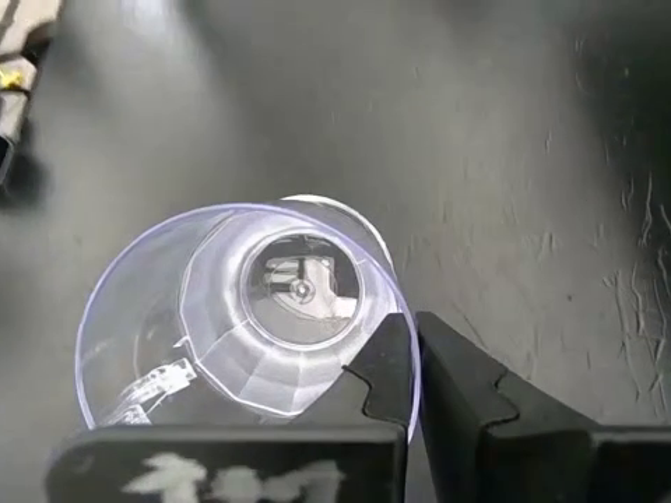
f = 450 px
The z-distance from the camera to the point at (564, 417) is 5.6 cm.
From the lens, the point at (192, 52) is about 36.4 cm away.
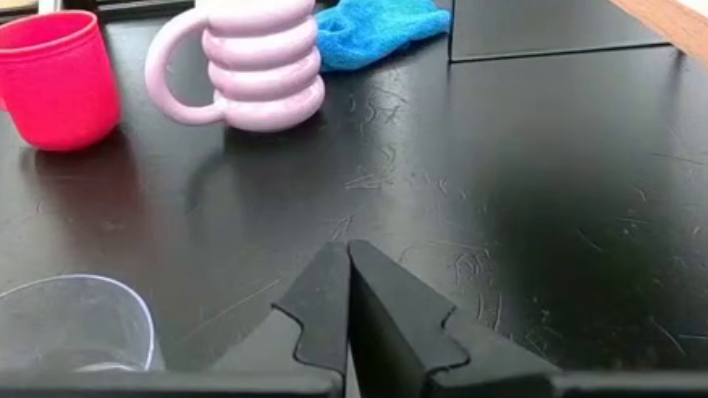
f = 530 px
The z-distance from the camera to the point at (451, 319) is 7.1 cm.
From the lens, the point at (671, 38) is about 15.6 cm away.
